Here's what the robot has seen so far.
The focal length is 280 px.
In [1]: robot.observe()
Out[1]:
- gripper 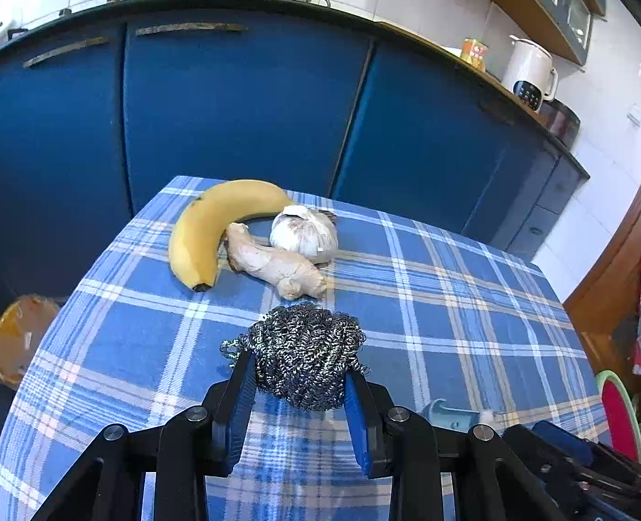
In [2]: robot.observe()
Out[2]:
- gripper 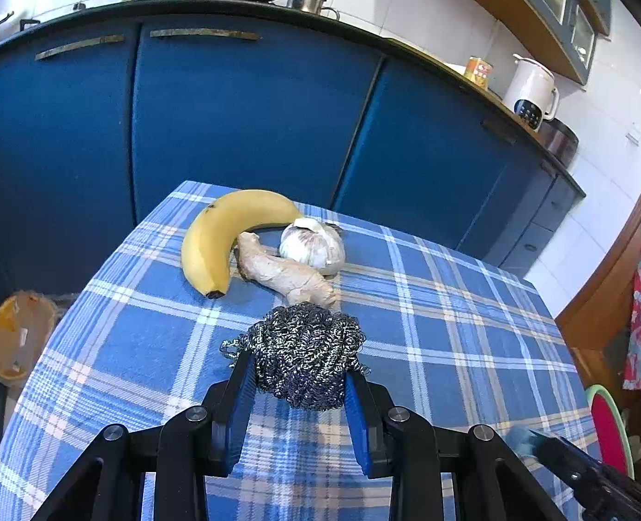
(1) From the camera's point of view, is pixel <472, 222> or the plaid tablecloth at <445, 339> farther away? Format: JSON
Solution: {"result": "pixel <472, 222>"}
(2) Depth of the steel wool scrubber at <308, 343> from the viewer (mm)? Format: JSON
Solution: {"result_mm": 107}
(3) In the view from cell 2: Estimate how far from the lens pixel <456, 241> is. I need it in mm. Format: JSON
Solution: {"result_mm": 797}
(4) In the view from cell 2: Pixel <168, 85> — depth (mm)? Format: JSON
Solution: {"result_mm": 313}
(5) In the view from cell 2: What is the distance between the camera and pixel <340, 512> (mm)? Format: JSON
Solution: {"result_mm": 102}
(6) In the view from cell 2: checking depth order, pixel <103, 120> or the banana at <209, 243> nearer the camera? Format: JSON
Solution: {"result": "banana at <209, 243>"}
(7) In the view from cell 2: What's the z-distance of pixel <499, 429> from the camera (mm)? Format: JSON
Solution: {"result_mm": 162}
